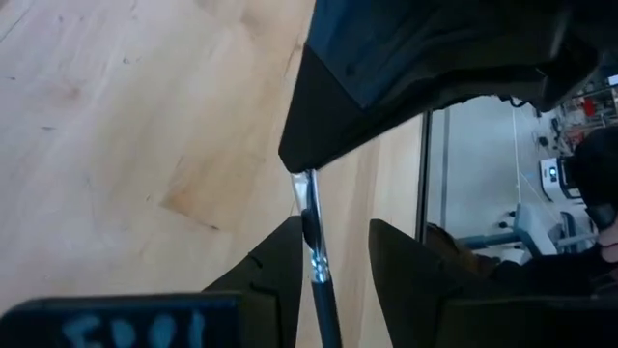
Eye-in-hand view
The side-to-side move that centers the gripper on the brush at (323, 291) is 0.2 in left.
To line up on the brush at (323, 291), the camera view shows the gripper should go down.
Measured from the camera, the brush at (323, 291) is 4.1 in away.
